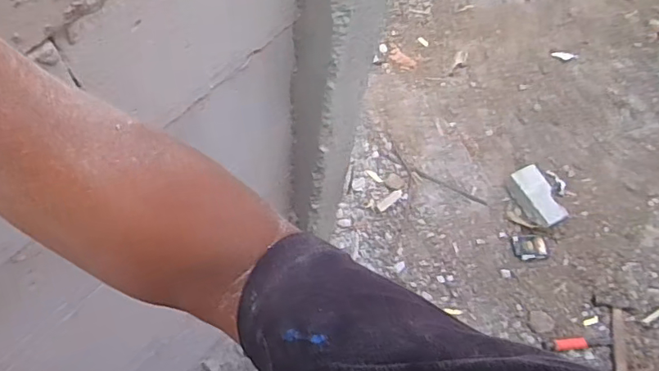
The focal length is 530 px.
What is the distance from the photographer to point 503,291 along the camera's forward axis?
154.7 cm

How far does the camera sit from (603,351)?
4.859 ft

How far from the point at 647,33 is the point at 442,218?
1114 mm

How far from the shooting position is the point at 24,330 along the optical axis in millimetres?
1237

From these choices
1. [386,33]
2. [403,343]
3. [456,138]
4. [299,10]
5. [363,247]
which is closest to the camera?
[403,343]

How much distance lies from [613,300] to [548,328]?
0.20 meters

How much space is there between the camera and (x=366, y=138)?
1.70 metres

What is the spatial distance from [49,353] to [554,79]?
1.76 m

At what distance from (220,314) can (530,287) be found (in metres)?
1.42

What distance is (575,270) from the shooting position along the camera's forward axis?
157.8 centimetres

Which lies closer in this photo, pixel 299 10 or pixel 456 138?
pixel 299 10

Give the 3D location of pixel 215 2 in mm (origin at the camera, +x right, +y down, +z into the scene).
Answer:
(-113, -182, 525)

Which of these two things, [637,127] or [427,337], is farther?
[637,127]

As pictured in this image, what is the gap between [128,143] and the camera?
0.777 feet

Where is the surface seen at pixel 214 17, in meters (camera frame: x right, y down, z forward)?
(-0.118, -0.172, 0.543)

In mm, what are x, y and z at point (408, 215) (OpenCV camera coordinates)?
(239, 93, 1635)

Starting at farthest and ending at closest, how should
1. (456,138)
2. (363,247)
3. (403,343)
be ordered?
(456,138), (363,247), (403,343)

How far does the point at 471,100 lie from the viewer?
1.82 metres

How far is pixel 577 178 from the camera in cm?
169.6

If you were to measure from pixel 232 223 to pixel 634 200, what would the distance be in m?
1.66

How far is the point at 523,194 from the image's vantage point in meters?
1.64

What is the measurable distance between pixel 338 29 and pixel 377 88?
122.3cm
